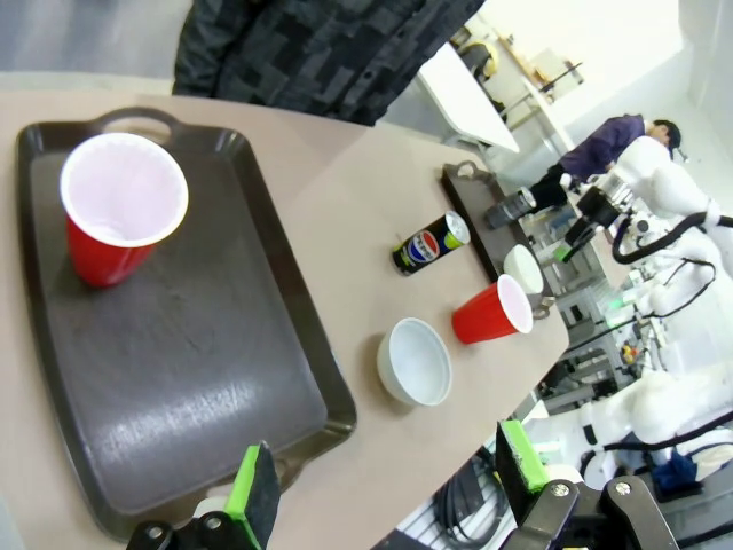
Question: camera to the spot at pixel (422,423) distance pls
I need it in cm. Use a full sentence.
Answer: The range from the camera to the spot at pixel (422,423) is 60.0 centimetres.

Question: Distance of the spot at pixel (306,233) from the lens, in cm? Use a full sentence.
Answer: From the lens, the spot at pixel (306,233) is about 55.6 centimetres away.

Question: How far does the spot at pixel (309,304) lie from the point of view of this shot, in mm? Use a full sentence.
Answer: In camera coordinates, the spot at pixel (309,304) has a depth of 455 millimetres.

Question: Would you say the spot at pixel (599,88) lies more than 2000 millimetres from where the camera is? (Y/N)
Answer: Y

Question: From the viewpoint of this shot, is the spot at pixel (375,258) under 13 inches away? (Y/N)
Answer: N

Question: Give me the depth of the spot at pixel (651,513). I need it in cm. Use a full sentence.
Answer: Looking through the camera, the spot at pixel (651,513) is about 6.3 centimetres away.

